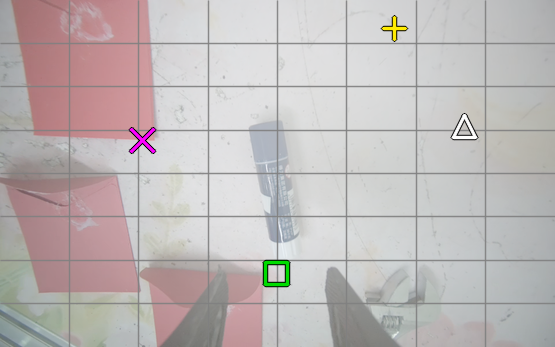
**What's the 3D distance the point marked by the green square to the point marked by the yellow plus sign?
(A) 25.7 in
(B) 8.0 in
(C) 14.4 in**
B

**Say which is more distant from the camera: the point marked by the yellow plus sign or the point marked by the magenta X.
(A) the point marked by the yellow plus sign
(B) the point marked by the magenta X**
B

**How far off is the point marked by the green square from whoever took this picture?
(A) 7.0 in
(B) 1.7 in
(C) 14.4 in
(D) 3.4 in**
A

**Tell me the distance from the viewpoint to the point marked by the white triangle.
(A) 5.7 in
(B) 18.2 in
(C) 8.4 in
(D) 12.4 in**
A

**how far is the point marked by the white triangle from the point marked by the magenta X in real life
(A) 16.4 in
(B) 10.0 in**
B

